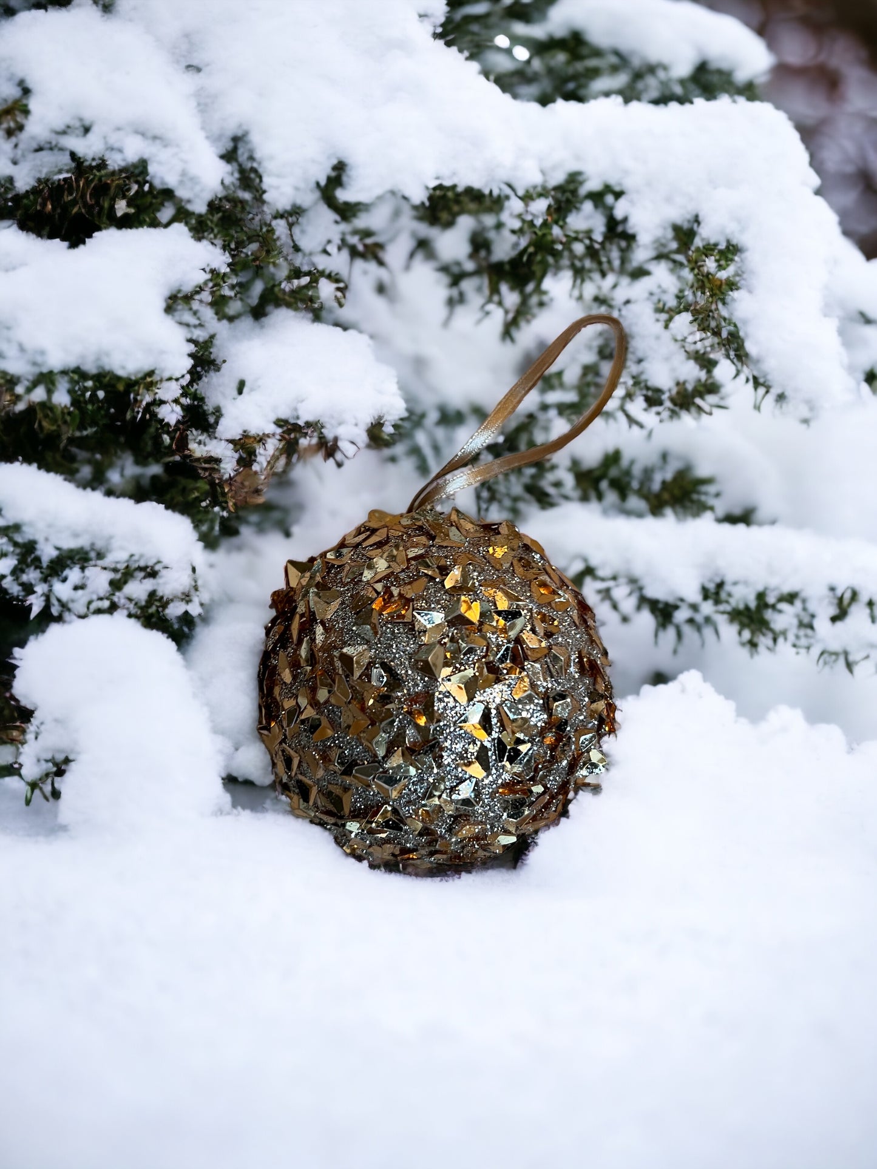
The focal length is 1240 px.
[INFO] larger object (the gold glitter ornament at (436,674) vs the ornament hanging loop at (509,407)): gold glitter ornament
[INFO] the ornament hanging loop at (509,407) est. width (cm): 1.7
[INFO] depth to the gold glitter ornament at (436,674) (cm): 25.2
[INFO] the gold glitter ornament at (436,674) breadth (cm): 7.4
